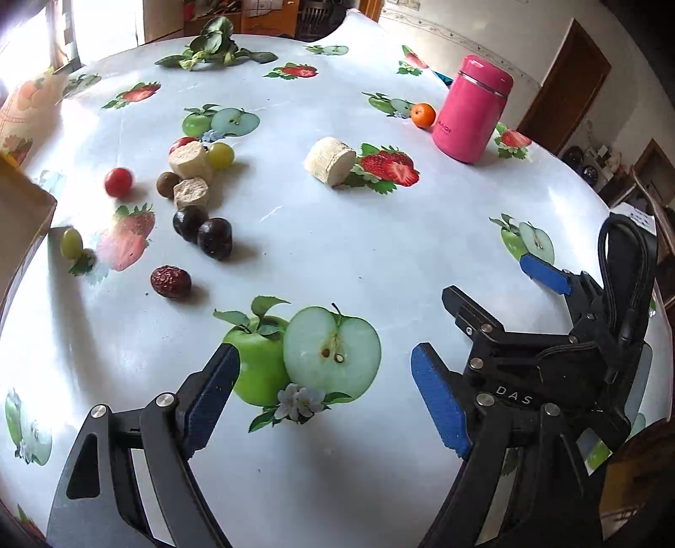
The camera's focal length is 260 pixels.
how wide would u say the apple near 331,353 is
Round it. Tell me briefly. The apple near 331,353 is approximately 6 centimetres in width.
How far is the small orange near 422,115 from where the picture was taken? Round it. Tell me briefly. Along the camera's viewing axis, the small orange near 422,115 is 28 centimetres out.
How far do you reckon the small orange near 422,115 is from the apple near 331,353? Round it. Tell me briefly. The 3D distance between the small orange near 422,115 and the apple near 331,353 comes to 32 centimetres.
